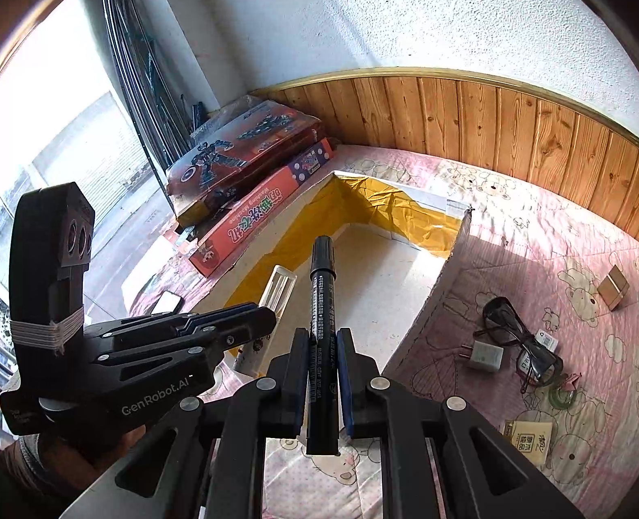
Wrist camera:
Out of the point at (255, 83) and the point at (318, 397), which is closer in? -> The point at (318, 397), I think.
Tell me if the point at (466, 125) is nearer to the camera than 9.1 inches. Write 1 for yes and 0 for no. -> 0
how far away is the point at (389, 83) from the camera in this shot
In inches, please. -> Roughly 18.7 inches.
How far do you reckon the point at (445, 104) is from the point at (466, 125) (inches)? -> Roughly 2.6 inches.
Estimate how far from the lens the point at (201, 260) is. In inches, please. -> About 18.7 inches from the camera.
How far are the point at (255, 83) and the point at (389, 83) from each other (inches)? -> About 20.2 inches.
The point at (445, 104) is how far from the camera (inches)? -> 17.0 inches, roughly.
